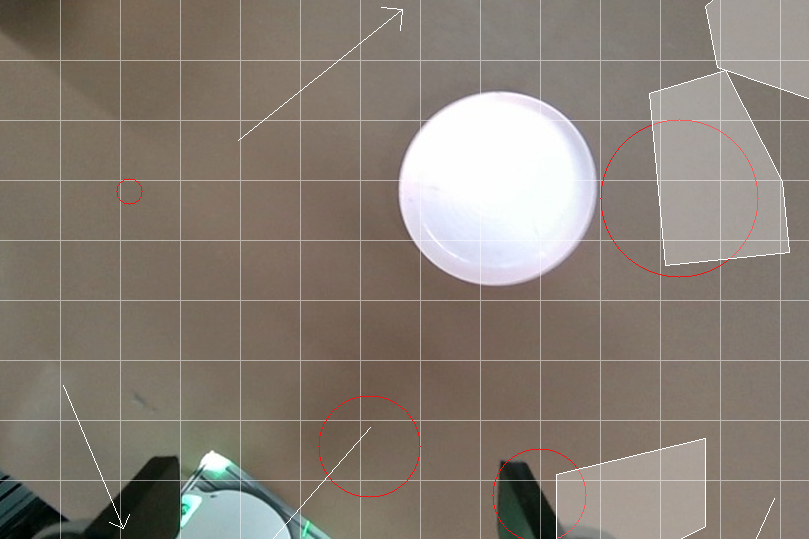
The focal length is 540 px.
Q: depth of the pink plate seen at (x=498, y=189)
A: About 534 mm
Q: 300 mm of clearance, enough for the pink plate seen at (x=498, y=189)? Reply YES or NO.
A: YES
